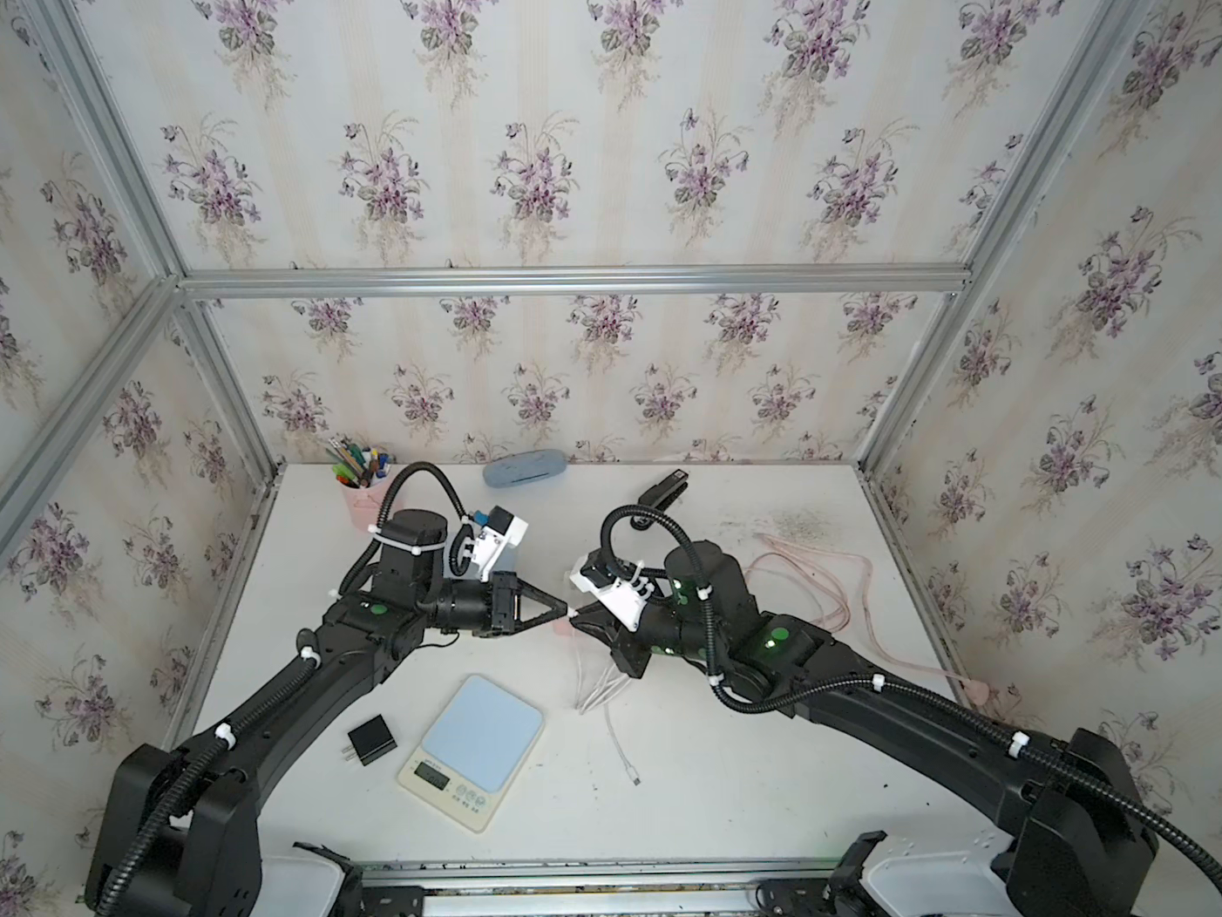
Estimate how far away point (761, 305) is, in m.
1.033
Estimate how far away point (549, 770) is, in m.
0.858
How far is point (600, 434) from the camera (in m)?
1.210
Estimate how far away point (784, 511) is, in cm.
116.2
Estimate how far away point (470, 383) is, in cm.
112.7
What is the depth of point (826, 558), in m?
1.090
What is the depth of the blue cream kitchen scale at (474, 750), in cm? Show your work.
Opposite edges: (430, 726), (517, 775)
Physical span ≈ 13.6 cm
Apparent span = √((517 − 430)² + (775 − 726)²) = 100 px
Focal length ≈ 640 px
Depth = focal length × physical span / apparent span = 640 × 13.6 / 100 = 87.0 cm
